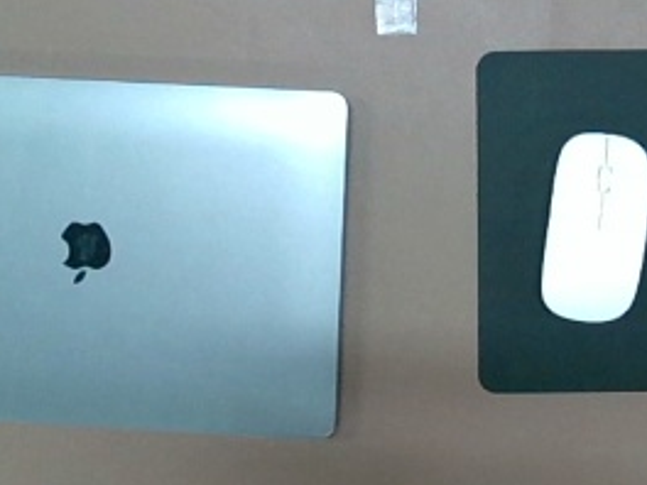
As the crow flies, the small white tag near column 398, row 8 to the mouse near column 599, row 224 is 17.7 centimetres.
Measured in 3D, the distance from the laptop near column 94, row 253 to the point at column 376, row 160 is 17.9 centimetres.
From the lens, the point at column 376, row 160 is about 57.3 centimetres away.
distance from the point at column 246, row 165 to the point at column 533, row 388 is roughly 22.0 centimetres
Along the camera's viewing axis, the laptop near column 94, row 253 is 59.1 centimetres out.
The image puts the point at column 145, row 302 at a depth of 59.1 centimetres.
